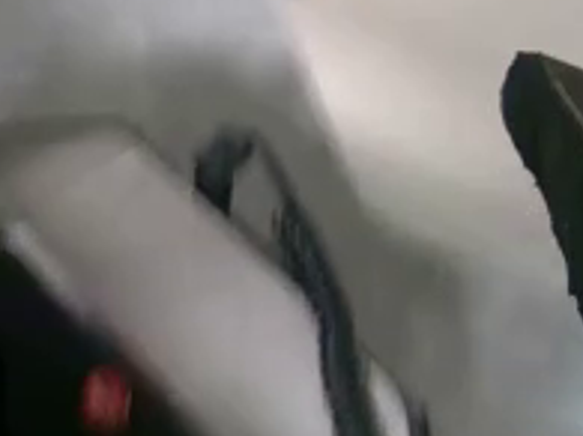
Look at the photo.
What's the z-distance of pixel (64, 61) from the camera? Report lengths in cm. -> 87.2 cm
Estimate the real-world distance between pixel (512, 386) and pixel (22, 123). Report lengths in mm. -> 449 mm
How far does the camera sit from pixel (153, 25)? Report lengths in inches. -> 33.8 in
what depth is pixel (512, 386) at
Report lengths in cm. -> 75.2 cm
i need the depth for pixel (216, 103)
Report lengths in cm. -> 83.3 cm
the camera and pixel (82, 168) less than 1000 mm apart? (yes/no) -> Yes
